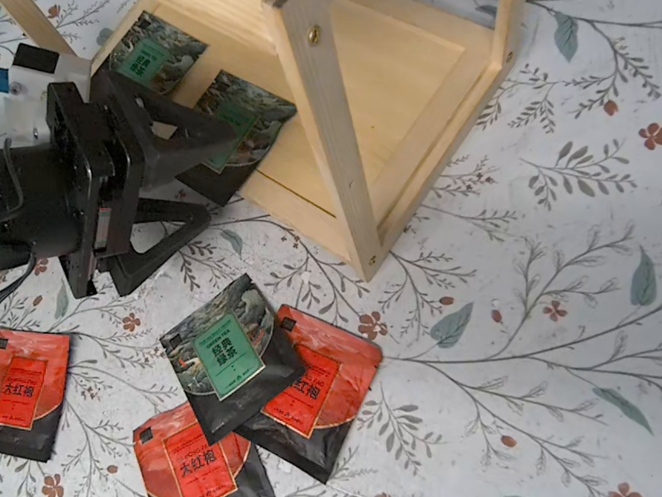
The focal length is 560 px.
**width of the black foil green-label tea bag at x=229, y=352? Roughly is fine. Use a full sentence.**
Width-wise, the black foil green-label tea bag at x=229, y=352 comes in at 3 inches.

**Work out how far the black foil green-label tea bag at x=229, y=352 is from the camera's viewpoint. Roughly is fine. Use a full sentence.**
The black foil green-label tea bag at x=229, y=352 lies at roughly 15 inches from the camera.

